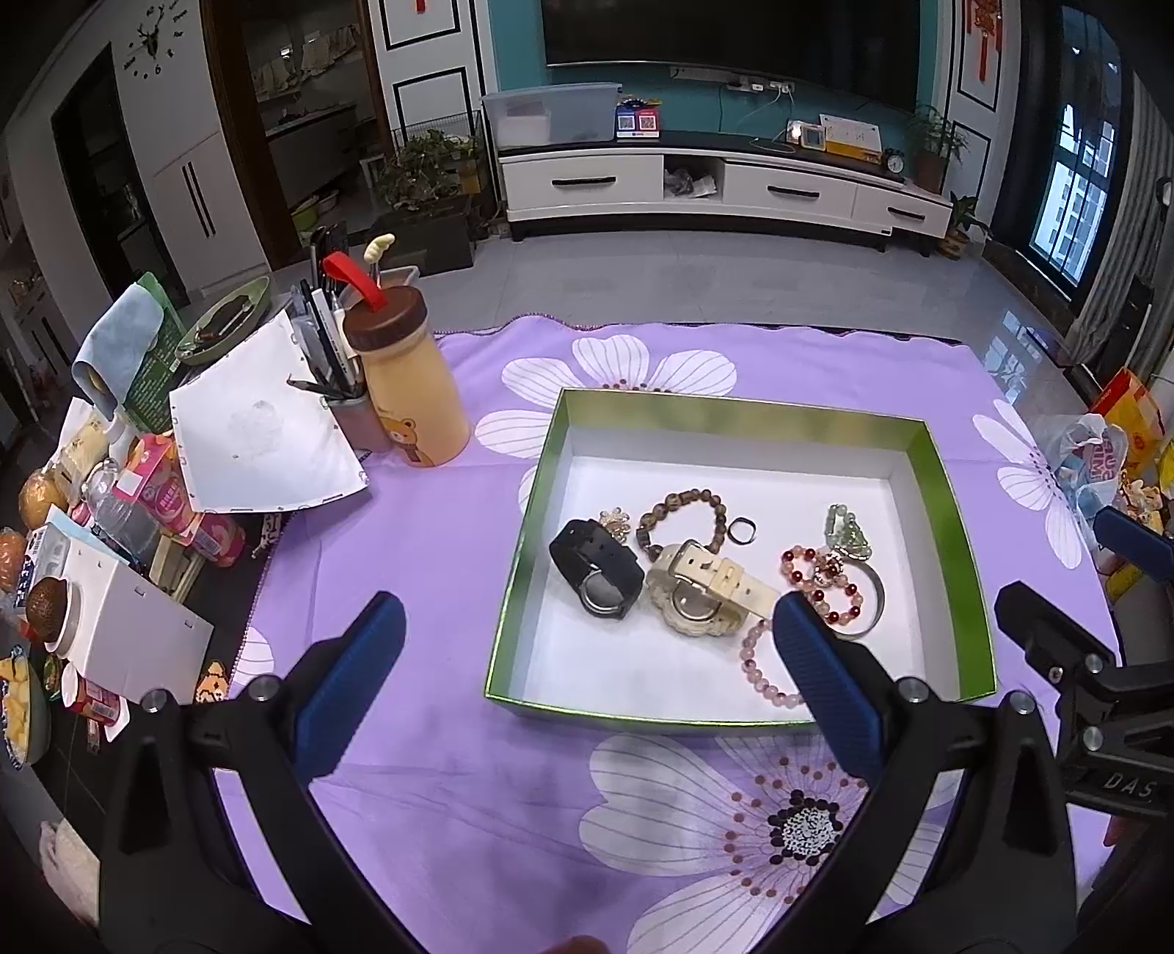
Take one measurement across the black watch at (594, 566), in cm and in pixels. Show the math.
Actual span ≈ 6.0 cm
Edge pixels: (559, 531), (633, 605)
Span in the image = √((633 - 559)² + (605 - 531)²) = 105 px
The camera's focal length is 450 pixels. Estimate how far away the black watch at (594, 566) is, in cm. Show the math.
Depth = focal length · actual span / span in the image = 450 · 6.0 / 105 = 25.7 cm
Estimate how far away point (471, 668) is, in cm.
25.8
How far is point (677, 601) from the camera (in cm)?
26.1
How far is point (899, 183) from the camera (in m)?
1.312
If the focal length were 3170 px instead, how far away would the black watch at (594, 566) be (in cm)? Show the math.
Depth = focal length · actual span / span in the image = 3170 · 6.0 / 105 = 181.1 cm
